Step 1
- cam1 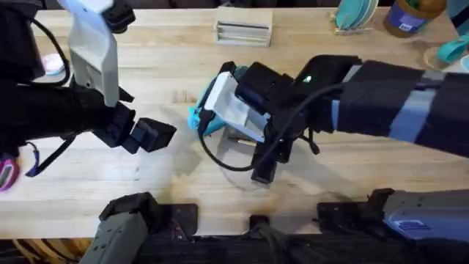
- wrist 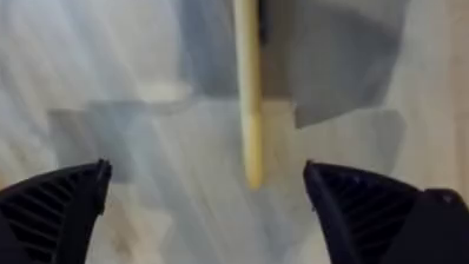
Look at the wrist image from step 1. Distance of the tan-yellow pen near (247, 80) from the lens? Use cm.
20.8
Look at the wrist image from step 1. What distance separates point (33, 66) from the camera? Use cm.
21.1
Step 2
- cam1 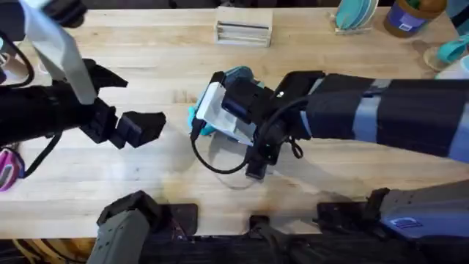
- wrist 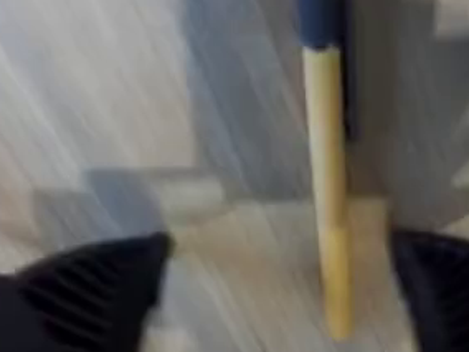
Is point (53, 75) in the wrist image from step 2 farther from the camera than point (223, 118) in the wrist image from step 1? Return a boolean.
False
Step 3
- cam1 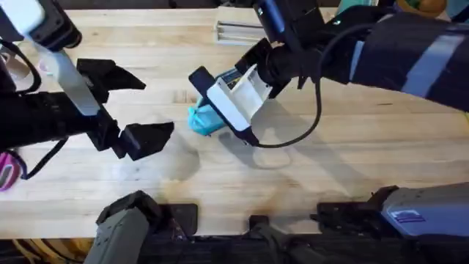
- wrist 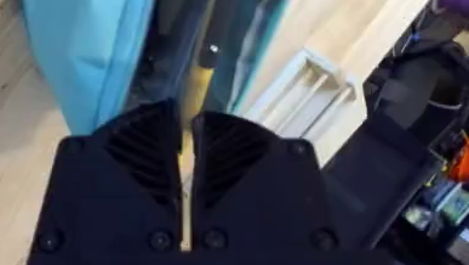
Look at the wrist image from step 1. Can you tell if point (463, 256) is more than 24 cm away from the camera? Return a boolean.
False
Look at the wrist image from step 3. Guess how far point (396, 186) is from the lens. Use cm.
115.9
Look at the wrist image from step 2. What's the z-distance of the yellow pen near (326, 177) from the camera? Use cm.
18.4
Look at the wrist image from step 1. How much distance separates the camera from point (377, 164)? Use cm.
24.4
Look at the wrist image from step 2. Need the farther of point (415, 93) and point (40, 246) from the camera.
point (40, 246)
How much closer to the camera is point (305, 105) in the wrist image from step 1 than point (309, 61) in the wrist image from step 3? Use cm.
21.0
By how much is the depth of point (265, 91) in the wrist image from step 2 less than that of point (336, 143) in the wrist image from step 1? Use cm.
5.8
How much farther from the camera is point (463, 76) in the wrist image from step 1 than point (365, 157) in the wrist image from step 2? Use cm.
2.9
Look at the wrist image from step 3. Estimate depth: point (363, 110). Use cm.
47.3
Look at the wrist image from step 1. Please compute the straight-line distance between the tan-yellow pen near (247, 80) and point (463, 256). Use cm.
11.8
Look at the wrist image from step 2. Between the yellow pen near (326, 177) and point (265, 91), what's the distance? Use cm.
3.2
